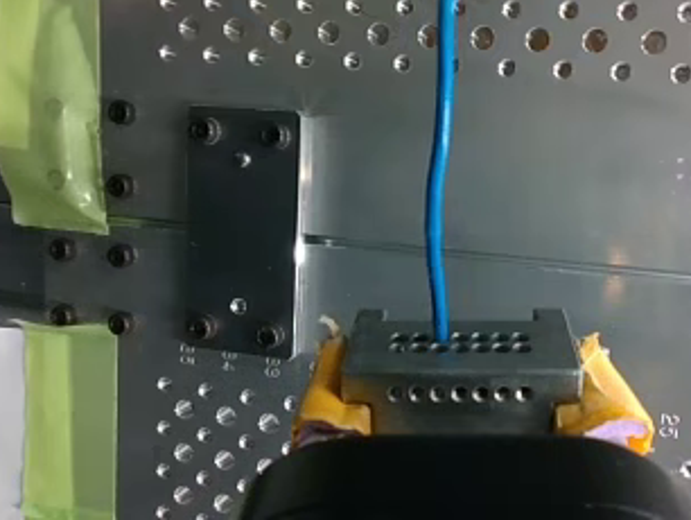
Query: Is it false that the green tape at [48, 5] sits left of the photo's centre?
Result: No
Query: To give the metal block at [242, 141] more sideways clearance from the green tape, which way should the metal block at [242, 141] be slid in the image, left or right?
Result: Right
